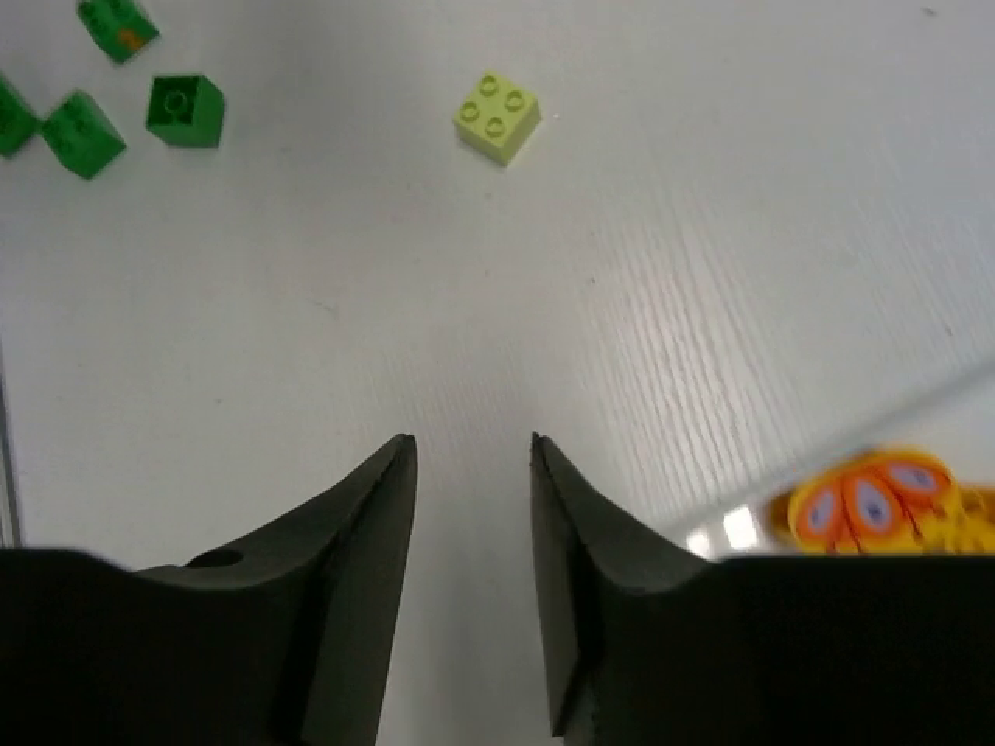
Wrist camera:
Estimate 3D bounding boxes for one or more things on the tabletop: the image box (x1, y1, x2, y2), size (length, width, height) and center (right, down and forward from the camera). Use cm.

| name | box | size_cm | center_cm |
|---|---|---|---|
| green toy block | [454, 71, 541, 166] | [3.6, 3.5, 2.2] | [0.1, -12.5, 30.7] |
| green toy block | [146, 75, 225, 148] | [3.9, 3.8, 2.3] | [-17.4, -14.6, 34.3] |

